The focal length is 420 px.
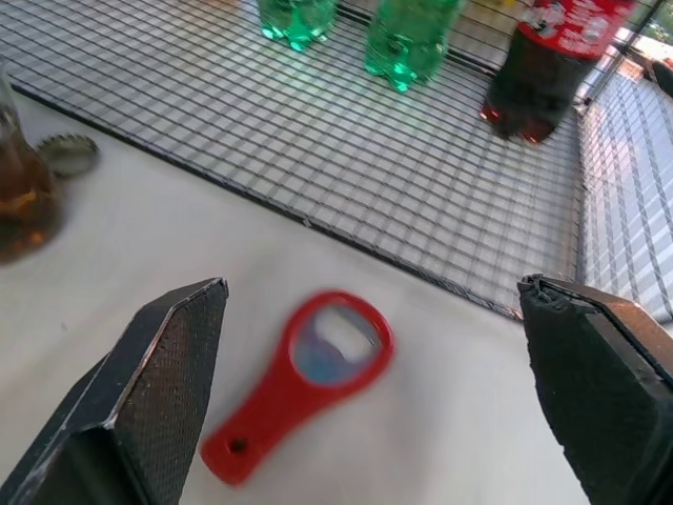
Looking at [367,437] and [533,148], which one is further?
[533,148]

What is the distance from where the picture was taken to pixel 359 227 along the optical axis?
0.735ft

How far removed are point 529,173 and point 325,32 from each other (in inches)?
7.30

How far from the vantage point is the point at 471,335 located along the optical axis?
0.193 metres

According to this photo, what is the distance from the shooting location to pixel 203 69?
291mm

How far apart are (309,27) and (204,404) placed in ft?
0.977

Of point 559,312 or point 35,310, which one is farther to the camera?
point 35,310

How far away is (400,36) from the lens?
11.49 inches

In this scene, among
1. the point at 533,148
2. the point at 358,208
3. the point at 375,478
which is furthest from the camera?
the point at 533,148

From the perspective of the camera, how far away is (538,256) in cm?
24.0

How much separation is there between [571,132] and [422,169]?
16.0cm

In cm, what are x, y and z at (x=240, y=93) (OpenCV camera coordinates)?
(-6.3, -10.9, 28.3)

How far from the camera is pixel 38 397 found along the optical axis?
0.141m

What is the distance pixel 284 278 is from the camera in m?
0.193

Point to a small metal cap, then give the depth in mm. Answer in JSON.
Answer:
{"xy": [67, 154], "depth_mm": 215}

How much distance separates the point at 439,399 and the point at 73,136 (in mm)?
228

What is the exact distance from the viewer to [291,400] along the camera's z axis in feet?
0.512

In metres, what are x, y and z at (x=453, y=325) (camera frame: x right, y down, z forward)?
(0.057, 0.035, 0.195)
